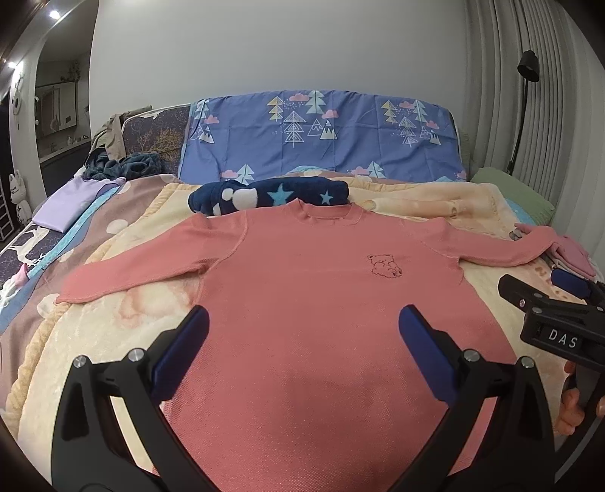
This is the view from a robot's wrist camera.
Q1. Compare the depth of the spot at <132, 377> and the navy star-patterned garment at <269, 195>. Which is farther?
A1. The navy star-patterned garment at <269, 195>.

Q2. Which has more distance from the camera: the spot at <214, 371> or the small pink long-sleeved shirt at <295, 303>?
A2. The small pink long-sleeved shirt at <295, 303>.

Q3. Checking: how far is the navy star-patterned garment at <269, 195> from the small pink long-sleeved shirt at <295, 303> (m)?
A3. 0.271 meters.

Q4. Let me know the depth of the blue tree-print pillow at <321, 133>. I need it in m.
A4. 1.017 meters.

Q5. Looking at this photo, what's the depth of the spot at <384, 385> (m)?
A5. 0.170 meters.

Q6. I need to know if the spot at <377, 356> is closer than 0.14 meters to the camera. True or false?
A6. False.

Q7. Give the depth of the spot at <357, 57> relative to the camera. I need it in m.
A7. 0.992 meters.

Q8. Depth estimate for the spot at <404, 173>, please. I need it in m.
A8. 1.016 meters.

